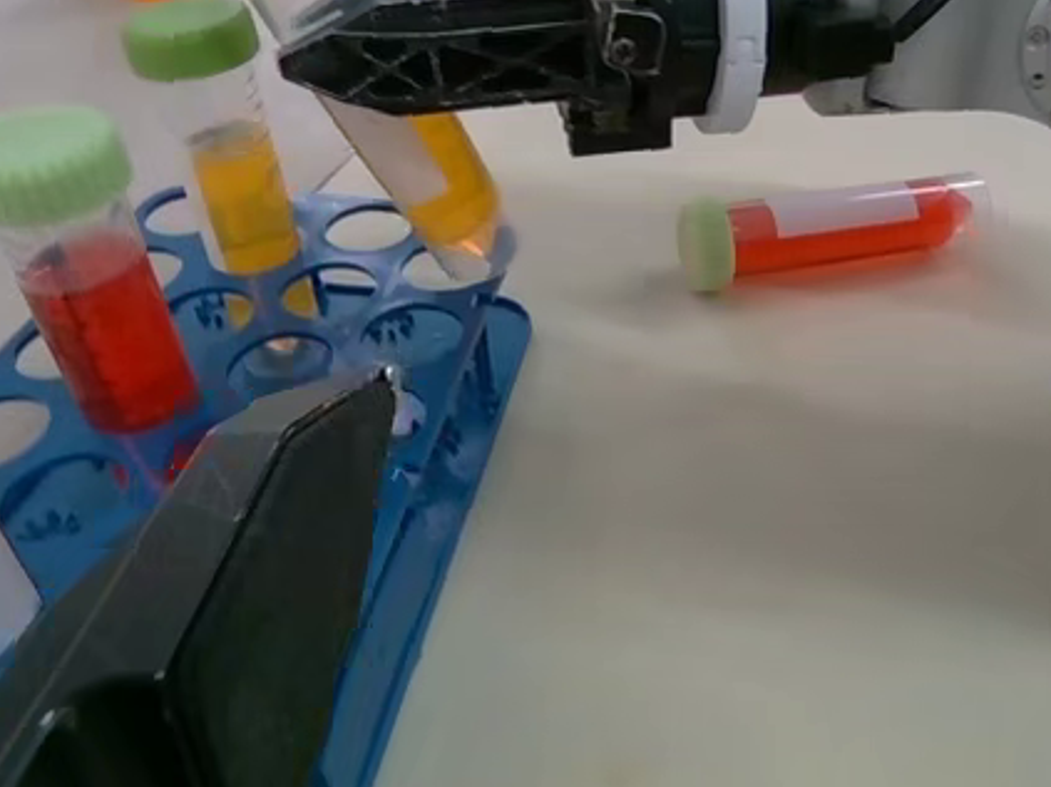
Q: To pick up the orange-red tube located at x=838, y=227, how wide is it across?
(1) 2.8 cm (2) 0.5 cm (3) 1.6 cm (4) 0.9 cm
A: 1
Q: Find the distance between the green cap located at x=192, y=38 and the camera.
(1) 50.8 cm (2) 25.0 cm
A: 2
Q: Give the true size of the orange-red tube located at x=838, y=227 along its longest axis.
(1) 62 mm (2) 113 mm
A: 2
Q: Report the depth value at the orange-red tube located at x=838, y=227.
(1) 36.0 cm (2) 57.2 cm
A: 1
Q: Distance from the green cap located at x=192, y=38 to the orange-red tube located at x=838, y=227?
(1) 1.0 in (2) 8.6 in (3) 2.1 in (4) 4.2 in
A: 2
